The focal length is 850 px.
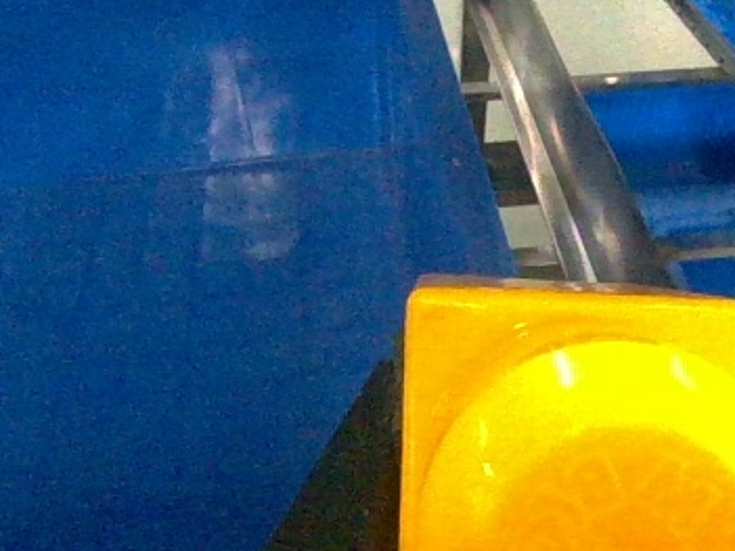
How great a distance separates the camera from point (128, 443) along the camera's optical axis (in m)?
0.441

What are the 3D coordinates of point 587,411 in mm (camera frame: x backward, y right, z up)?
(-62, 16, -10)

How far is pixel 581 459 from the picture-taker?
6.1 cm

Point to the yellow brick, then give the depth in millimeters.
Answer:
(597, 491), 61 millimeters

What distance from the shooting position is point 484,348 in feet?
0.240

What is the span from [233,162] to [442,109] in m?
0.268

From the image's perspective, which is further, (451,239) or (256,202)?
(256,202)

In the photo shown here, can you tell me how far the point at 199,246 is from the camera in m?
0.529

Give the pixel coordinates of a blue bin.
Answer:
(84,101)

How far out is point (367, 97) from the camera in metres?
0.554

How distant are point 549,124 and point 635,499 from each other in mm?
605

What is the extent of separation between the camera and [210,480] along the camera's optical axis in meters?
0.420

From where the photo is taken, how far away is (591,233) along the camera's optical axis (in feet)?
1.788

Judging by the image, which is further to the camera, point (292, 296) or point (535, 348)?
point (292, 296)

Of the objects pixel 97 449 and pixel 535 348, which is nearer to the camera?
pixel 535 348

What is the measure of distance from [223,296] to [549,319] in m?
0.440

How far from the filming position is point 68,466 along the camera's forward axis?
0.435m

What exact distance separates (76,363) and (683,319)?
447 mm

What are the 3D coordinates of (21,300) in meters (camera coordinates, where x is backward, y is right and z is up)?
(-0.512, -0.195, -0.013)
